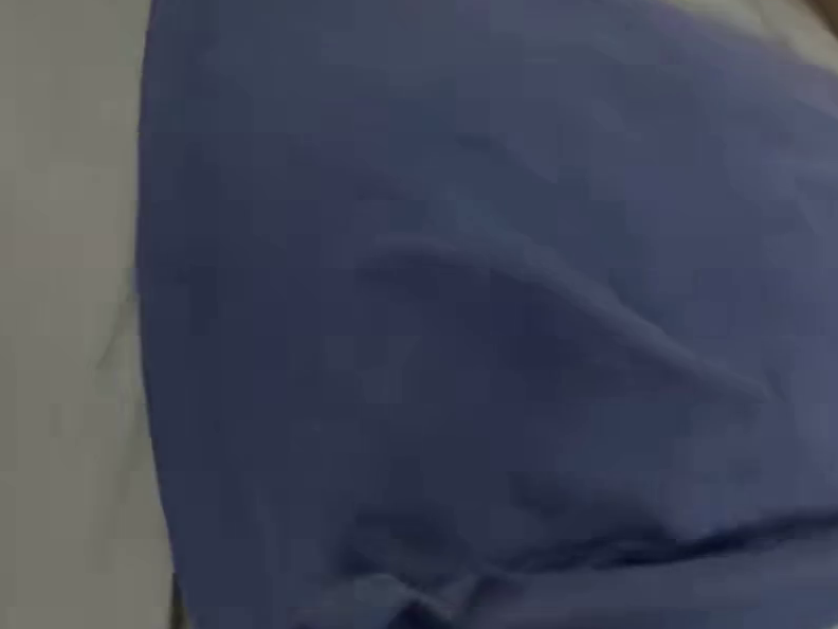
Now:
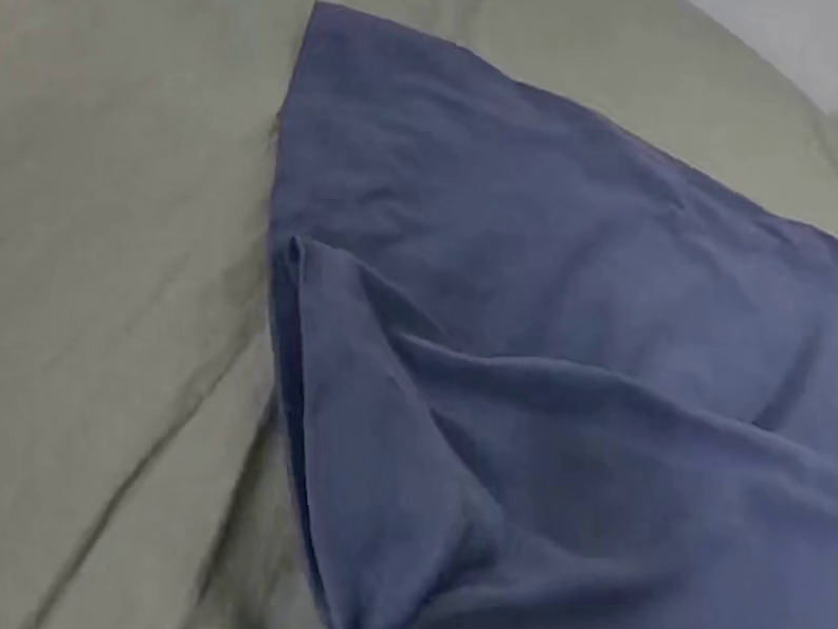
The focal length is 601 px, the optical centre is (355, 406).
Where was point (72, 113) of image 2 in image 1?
out of view
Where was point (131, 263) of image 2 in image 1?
out of view
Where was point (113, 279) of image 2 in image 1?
out of view
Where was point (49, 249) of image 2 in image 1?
out of view
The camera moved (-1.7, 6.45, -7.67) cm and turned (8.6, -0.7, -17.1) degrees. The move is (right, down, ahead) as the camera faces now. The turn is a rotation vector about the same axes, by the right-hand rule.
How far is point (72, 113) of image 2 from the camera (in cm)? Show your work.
In image 1: out of view, so can't triangulate
Estimated depth: about 22.2 cm
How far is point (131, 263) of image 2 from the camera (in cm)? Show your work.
In image 1: out of view, so can't triangulate
Estimated depth: about 20.0 cm
